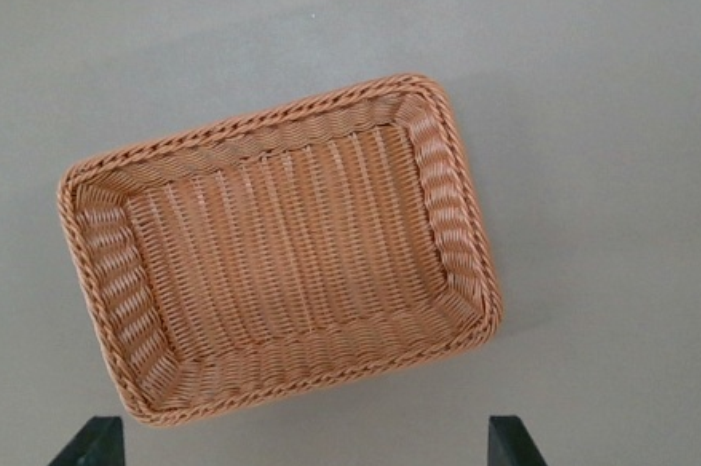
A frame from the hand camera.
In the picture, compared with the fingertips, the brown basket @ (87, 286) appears higher.
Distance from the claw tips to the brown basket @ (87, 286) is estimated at 16.5 inches.
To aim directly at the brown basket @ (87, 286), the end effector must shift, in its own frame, down.
